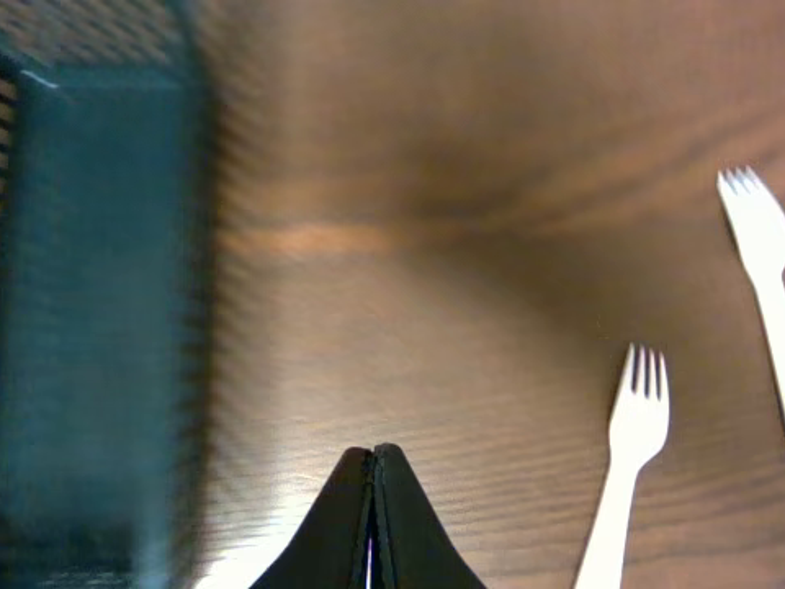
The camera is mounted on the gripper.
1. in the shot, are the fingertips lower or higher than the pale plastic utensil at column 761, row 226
lower
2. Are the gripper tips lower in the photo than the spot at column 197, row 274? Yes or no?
yes
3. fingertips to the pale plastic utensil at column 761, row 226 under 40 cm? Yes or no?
yes
